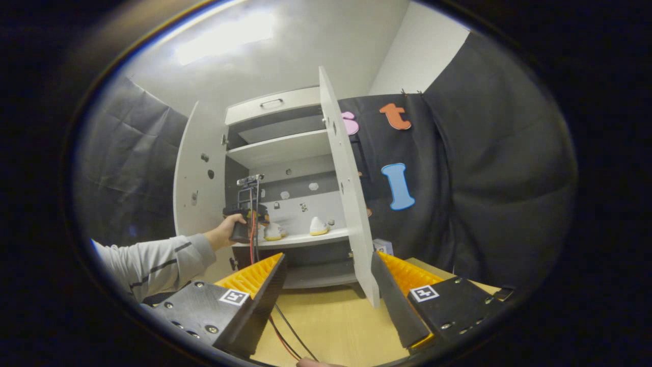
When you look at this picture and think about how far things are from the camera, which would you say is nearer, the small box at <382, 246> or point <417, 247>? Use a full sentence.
Of the small box at <382, 246> and point <417, 247>, the shallower in depth is the small box at <382, 246>.
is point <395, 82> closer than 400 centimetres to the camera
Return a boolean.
True
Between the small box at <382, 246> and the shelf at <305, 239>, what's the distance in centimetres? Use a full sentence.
The Euclidean distance from the small box at <382, 246> to the shelf at <305, 239> measures 27 centimetres.
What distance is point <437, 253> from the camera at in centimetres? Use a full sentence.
In this image, the depth of point <437, 253> is roughly 85 centimetres.
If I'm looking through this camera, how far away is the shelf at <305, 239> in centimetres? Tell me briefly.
The shelf at <305, 239> sits 54 centimetres from the camera.
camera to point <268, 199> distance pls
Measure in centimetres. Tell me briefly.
The distance between the lens and point <268, 199> is 87 centimetres.
